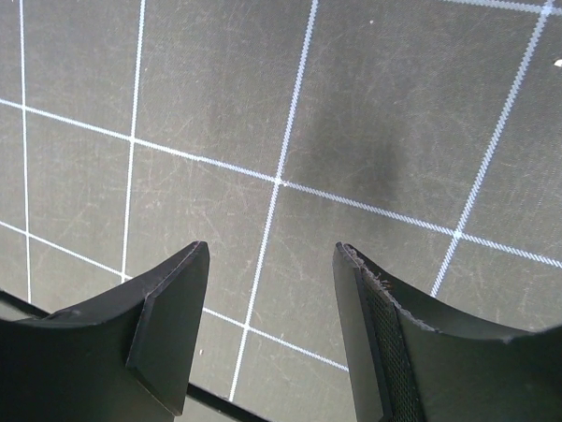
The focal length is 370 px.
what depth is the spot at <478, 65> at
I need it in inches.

I'd say 6.8 in.

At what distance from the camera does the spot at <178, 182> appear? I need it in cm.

Estimated at 24.7 cm.

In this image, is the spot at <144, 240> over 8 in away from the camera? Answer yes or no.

Yes.

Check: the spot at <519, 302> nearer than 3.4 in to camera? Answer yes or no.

No.

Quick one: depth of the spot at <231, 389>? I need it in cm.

About 28.0 cm.

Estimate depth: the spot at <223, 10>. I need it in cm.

Looks like 20.7 cm.

